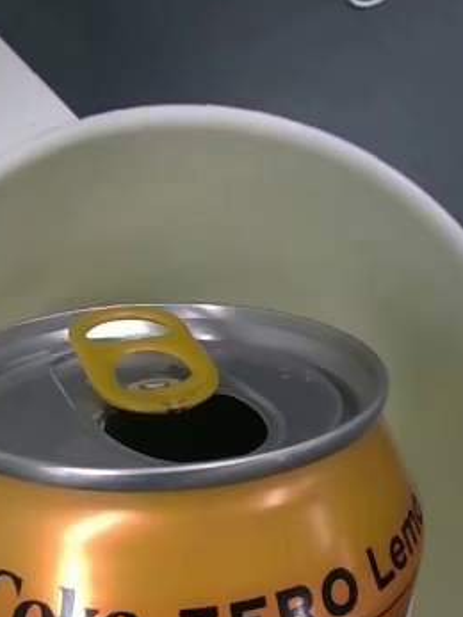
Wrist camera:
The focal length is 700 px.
What's the extra depth of the point at (104,31) beyond the point at (371,269) (centimetres)? A rough figure will do.
=> By about 85 cm.
Is the point at (462,166) in front of the point at (27,180), as seen from the camera? (Y/N)
=> N
How far off is the point at (88,130) from whoever took this picture (centimetres)? A rough figure will do.
=> It's roughly 20 cm from the lens.
